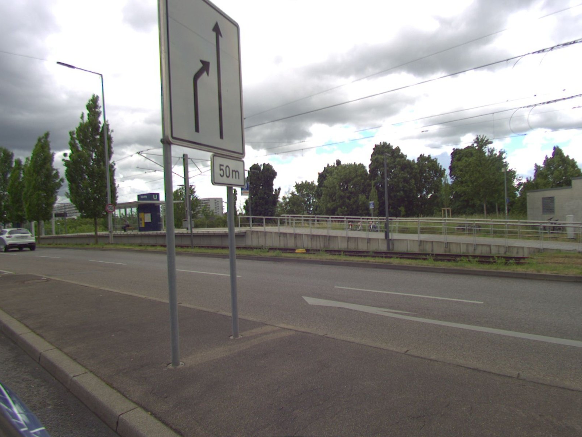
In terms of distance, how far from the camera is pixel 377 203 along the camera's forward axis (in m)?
38.5

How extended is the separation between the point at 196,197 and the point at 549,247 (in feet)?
154

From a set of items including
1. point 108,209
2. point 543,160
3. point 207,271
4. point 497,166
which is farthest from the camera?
point 543,160

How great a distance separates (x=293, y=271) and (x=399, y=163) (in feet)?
120

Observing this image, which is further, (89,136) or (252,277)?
(89,136)

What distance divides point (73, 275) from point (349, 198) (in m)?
41.0

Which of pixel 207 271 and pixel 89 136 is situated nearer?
pixel 207 271

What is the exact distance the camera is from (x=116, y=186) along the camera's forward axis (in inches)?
1045

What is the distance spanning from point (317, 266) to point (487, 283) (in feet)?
17.6

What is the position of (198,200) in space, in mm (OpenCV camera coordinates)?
(-13580, -2664, 53860)

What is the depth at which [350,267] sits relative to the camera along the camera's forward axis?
11389 millimetres

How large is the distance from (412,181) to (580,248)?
99.3 ft

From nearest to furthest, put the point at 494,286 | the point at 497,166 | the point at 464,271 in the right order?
the point at 494,286, the point at 464,271, the point at 497,166

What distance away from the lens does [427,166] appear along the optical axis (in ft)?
151

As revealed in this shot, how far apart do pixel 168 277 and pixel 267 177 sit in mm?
47446

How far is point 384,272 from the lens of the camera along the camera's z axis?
1016cm

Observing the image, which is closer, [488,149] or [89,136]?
[89,136]

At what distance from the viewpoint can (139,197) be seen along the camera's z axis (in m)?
35.6

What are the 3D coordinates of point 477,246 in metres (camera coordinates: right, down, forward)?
(8.00, 1.16, 15.48)

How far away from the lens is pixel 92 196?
25240mm

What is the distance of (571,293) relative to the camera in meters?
6.77

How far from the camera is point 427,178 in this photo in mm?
45862

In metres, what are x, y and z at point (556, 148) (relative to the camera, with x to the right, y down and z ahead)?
(30.11, -7.68, 40.64)
